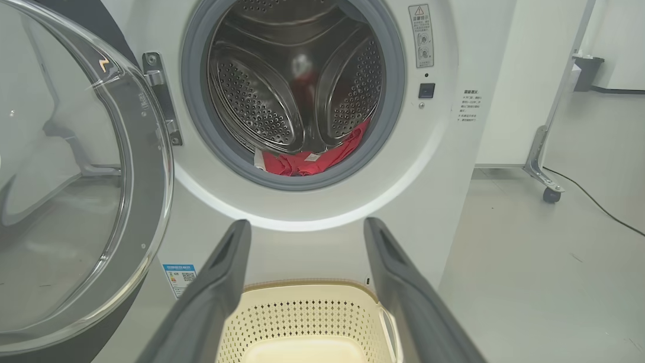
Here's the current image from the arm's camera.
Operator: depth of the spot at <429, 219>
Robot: About 52.0 cm.
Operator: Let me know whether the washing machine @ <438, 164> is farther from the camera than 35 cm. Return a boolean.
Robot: true
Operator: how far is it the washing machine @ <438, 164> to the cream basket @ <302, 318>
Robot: roughly 36.8 cm
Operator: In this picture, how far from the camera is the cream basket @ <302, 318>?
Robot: It's roughly 53.8 cm from the lens.
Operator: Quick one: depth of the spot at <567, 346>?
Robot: 56.4 cm or so.
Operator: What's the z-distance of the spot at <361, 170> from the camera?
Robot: Roughly 48.9 cm from the viewpoint.
